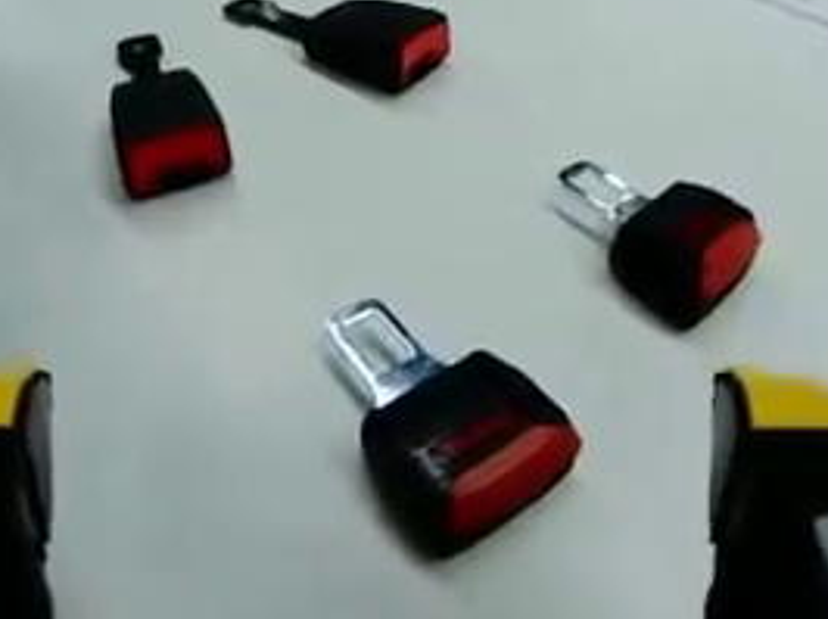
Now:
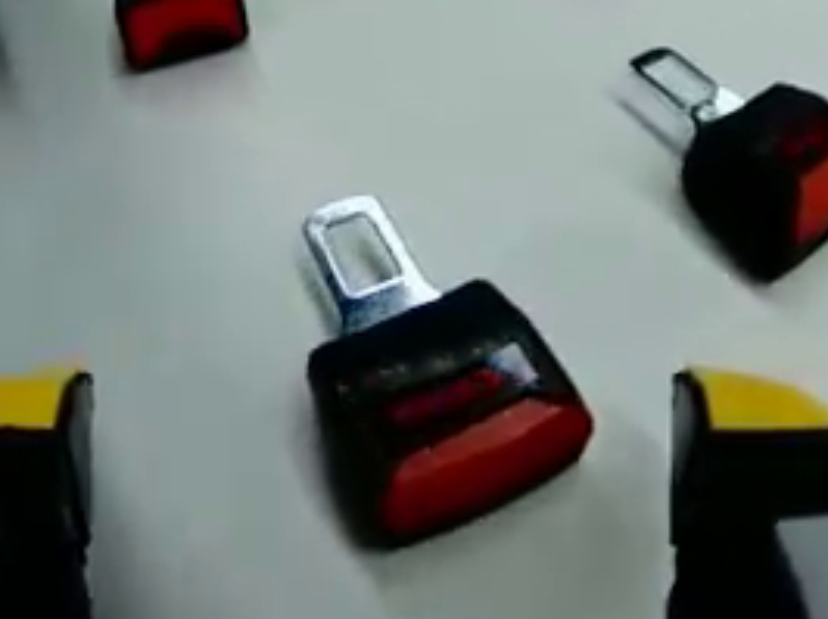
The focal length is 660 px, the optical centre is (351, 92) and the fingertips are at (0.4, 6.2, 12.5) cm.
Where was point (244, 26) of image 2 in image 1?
[228, 159]
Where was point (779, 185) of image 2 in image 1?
[686, 260]
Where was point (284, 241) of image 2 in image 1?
[308, 339]
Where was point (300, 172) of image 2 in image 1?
[297, 283]
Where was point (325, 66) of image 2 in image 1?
[303, 193]
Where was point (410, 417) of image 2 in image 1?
[451, 449]
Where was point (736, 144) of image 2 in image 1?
[649, 233]
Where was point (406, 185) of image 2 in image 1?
[393, 286]
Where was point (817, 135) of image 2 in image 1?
[711, 220]
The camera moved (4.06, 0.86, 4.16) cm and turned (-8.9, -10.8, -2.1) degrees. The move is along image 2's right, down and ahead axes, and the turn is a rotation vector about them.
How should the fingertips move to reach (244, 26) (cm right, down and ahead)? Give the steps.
Match in image 1: (228, 159)
Lens distortion: small
With the camera's turn undone = (228, 159) rotated by (8.9, 10.8, 2.1) degrees = (354, 53)
Parallax in x = 354 − 244 = 110 px
Pixels from centre = 354 − 351 = 3 px
Depth = (focal length × move right − pixels from centre × move ahead) / parallax = (660 × 4.06 − 3 × 4.16) / 110 = (2679.6 − 12.48) / 110 = 2667.12 / 110 = 24.2 cm
Right of the camera = (x − centre x) × depth / focal length = (244 − 351) × 24.2 / 660 = -3.9 cm
Down from the camera = (y − centre y) × depth / focal length = (26 − 92) × 24.2 / 660 = -2.4 cm
From the fingertips = (right, down, depth) − fingertips = (-3.9, -2.4, 24.2) − (0.4, 6.2, 12.5) = (-4.3, -8.6, 11.7) cm
Between the fingers? no
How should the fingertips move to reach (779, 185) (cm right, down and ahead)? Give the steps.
Match in image 1: (686, 260)
Lens distortion: too large to triangulate
Depth by eye ≈ 13.8 cm
Right of the camera ≈ 10.6 cm
Down from the camera ≈ 2.3 cm
From the fingertips = (right, down, depth) − fingertips = (10.6, 2.3, 13.8) − (0.4, 6.2, 12.5) = (10.2, -3.9, 1.3) cm
Between the fingers? no
